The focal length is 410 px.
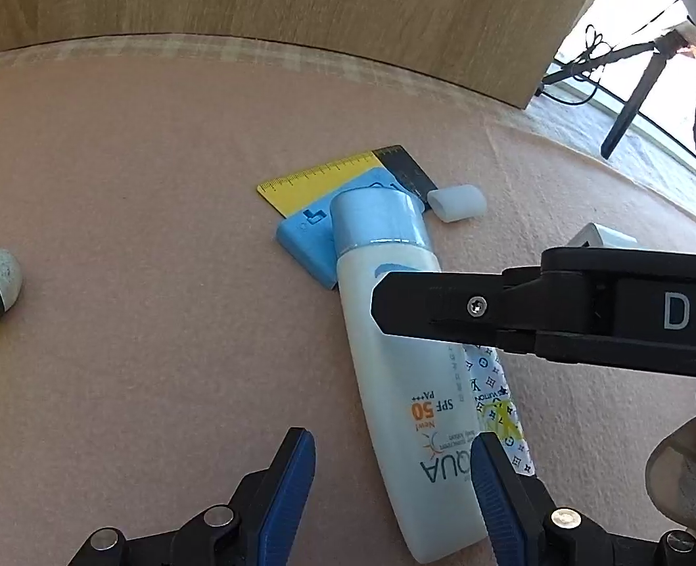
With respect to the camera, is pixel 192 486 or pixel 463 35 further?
pixel 463 35

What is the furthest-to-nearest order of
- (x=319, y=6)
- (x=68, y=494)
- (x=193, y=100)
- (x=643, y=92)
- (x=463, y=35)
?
(x=643, y=92) > (x=463, y=35) > (x=319, y=6) > (x=193, y=100) > (x=68, y=494)

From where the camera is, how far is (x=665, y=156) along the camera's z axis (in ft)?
1.705

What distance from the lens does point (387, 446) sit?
4.80 inches

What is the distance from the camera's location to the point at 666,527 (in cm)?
14.7

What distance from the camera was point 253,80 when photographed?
250mm

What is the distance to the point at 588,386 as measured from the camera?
18.5 centimetres

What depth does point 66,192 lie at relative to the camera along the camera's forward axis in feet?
0.538

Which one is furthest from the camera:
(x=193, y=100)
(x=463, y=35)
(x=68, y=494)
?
(x=463, y=35)

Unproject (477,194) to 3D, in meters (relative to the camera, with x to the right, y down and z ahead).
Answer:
(0.073, -0.052, 0.221)

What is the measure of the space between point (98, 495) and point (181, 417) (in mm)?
43

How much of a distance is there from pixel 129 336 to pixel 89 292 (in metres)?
0.029

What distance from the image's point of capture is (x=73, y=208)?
0.161 meters

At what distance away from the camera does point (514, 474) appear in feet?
0.283

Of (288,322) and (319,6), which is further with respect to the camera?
(319,6)

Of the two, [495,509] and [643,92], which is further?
[643,92]

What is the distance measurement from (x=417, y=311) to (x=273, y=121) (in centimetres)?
16.9

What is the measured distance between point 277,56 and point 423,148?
141mm

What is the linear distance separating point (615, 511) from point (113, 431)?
230mm

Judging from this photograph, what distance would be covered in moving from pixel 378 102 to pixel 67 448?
0.274 metres

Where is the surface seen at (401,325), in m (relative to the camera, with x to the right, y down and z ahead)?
(0.016, 0.012, 0.118)

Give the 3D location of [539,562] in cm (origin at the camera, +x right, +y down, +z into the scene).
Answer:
(3.6, 5.4, 5.8)

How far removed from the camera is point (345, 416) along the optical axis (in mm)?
145
